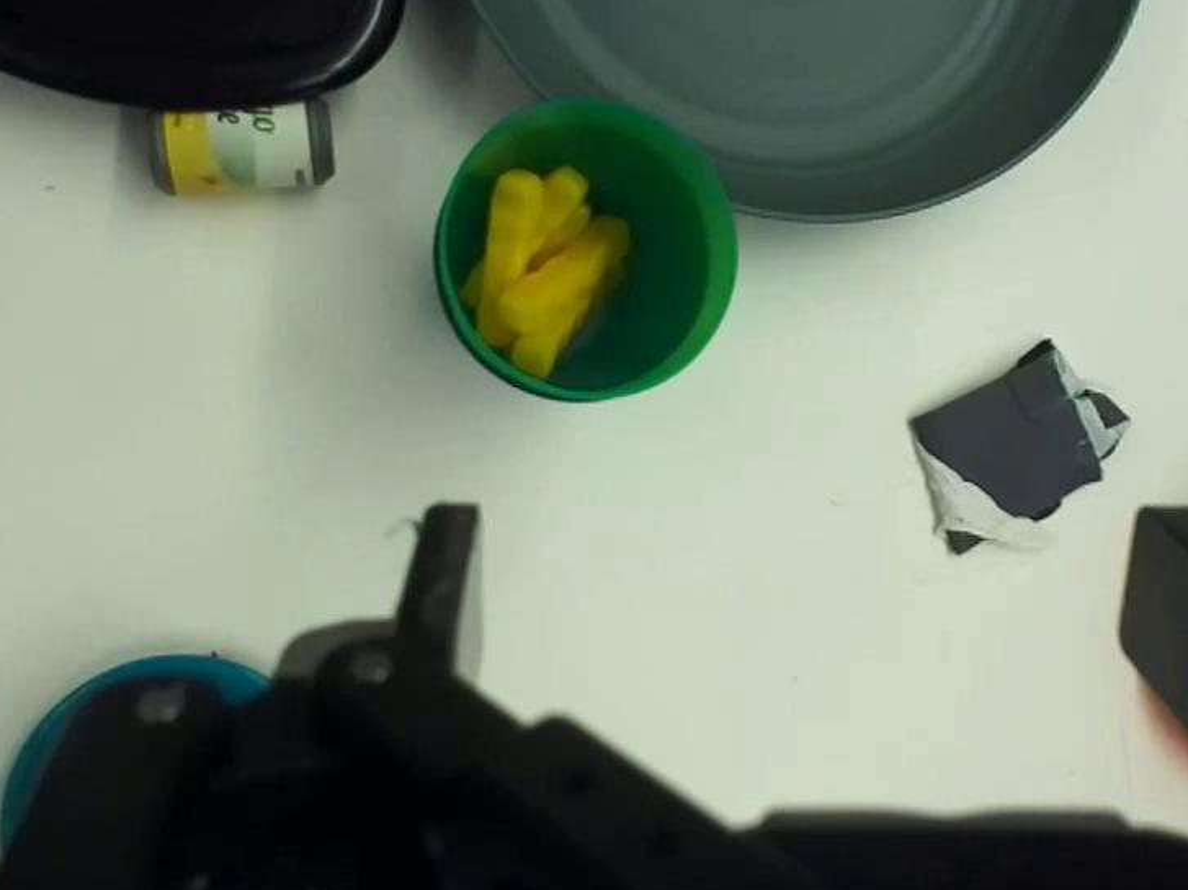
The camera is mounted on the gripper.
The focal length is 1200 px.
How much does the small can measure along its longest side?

About 5.2 cm

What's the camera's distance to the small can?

About 35.7 cm

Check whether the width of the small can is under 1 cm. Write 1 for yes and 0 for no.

0

